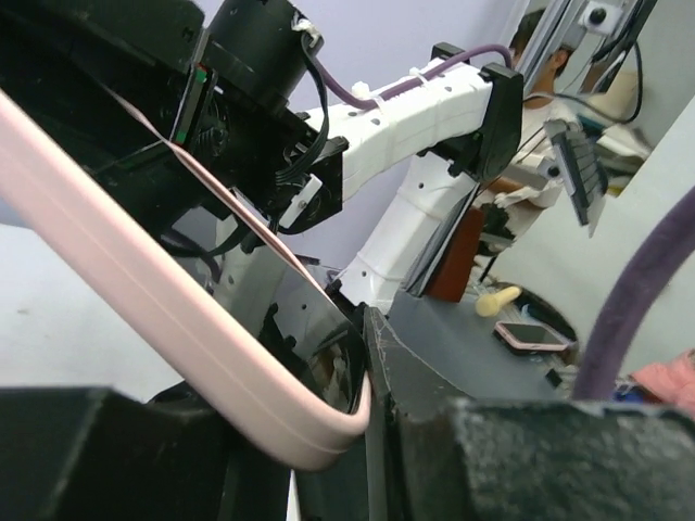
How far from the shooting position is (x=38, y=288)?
21.57 inches

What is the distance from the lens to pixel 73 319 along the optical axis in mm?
526

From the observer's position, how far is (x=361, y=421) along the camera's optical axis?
83 mm

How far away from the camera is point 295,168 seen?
276 millimetres

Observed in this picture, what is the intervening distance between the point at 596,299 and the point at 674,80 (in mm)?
1228

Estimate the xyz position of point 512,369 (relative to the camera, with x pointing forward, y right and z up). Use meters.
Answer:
(0.791, 0.310, -0.194)

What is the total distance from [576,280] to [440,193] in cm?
237.6

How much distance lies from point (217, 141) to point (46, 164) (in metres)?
0.17

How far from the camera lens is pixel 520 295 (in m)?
1.27

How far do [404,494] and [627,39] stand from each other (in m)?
0.67

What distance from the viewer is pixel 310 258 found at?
33.57 inches

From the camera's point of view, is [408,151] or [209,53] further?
[408,151]

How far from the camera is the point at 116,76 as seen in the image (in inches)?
4.78

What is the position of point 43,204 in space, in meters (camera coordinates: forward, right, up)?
(0.072, -0.051, 0.010)

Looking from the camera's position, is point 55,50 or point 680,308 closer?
point 55,50

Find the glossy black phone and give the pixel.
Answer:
[316, 327]

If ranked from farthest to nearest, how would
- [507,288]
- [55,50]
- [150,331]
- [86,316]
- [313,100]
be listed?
[507,288] → [313,100] → [86,316] → [55,50] → [150,331]

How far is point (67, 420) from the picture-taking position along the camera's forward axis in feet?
0.11
